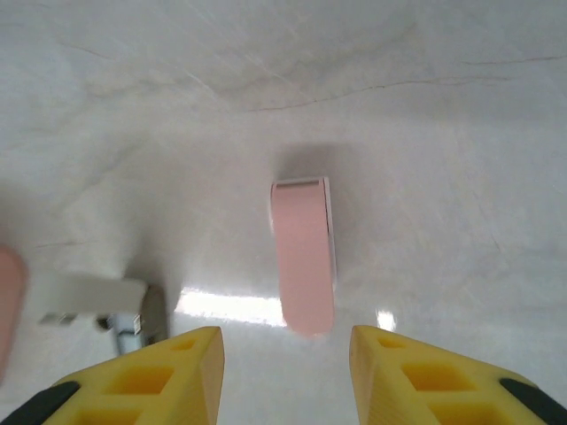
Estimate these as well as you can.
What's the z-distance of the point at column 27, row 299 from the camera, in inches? 8.1 in
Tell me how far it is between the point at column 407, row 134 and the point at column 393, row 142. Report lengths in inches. 0.3 in
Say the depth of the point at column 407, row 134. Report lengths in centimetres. 15.8 cm
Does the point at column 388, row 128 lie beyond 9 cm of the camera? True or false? true
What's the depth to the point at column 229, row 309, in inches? 7.6 in
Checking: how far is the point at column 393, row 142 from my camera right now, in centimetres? 16.0 cm
